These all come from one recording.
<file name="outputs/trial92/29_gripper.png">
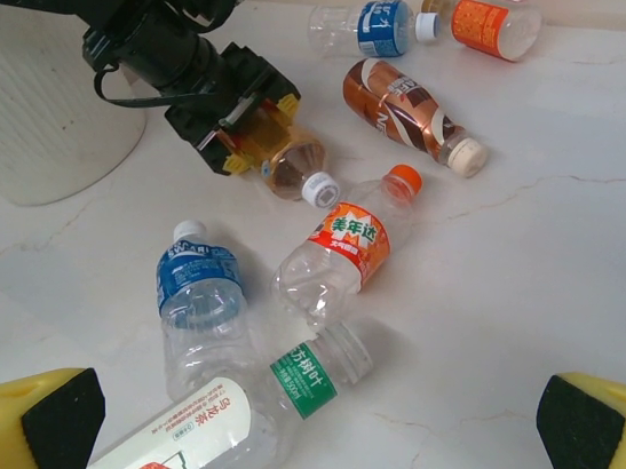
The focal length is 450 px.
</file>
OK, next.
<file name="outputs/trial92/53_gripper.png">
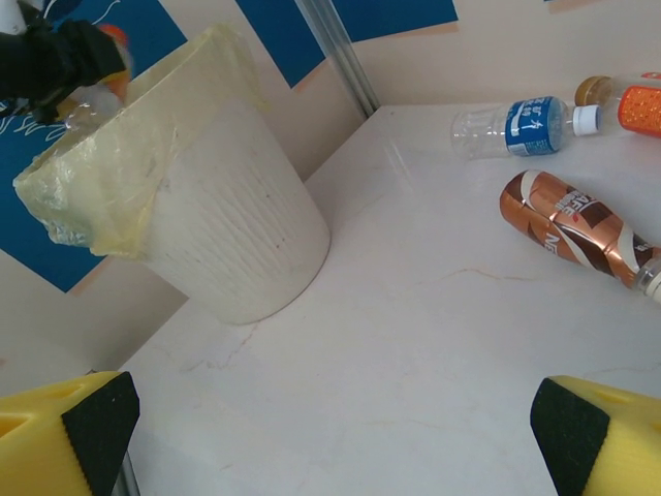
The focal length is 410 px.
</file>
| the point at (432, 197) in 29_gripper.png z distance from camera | 40.1 cm |
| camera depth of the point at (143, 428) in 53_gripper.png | 52.0 cm |
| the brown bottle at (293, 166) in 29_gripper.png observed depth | 39.6 cm |
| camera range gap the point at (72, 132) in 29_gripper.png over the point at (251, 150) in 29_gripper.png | 10.2 cm |
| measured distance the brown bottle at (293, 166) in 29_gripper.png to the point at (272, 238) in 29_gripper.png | 7.2 cm |
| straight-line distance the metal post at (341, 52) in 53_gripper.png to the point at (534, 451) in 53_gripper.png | 72.7 cm |
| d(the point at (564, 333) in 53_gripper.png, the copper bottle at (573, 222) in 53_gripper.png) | 9.2 cm |
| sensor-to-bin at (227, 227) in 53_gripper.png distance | 44.9 cm |
